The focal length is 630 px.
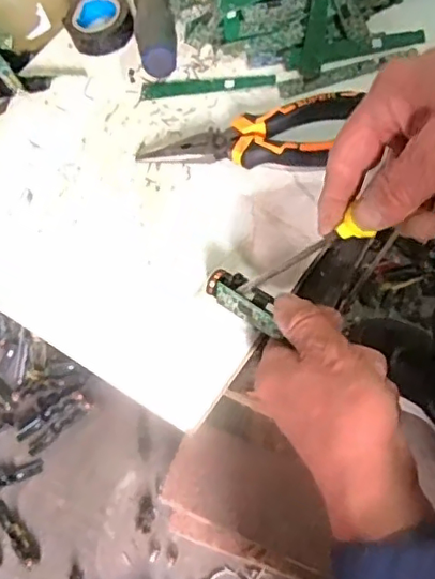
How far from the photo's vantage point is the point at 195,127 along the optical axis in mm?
453

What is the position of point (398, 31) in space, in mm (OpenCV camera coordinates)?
(129, -183, 462)

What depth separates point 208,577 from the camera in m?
0.705

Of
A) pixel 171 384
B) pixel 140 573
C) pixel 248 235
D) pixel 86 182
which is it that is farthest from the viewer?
pixel 140 573

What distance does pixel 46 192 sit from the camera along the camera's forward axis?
1.465 ft

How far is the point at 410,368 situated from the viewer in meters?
0.683

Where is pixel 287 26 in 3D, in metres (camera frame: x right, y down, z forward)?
(0.051, -0.189, 0.472)

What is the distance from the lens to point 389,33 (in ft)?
1.513

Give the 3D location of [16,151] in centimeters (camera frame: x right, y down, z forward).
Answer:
(-14.5, -9.9, 46.9)

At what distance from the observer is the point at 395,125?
294 mm

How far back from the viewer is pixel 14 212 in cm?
44.5

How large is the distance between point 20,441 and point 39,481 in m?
0.062

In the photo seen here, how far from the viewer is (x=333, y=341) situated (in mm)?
300

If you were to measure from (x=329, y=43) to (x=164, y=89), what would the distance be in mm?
123

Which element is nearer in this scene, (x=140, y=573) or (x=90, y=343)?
(x=90, y=343)

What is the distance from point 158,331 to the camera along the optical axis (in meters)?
0.382

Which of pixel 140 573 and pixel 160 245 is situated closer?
pixel 160 245

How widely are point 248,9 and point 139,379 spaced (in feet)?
0.951

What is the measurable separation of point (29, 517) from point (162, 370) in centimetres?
50.9

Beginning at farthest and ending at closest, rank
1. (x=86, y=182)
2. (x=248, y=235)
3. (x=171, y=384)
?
(x=86, y=182) → (x=248, y=235) → (x=171, y=384)

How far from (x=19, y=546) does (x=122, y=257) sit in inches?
19.94

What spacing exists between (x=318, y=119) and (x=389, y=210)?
160mm
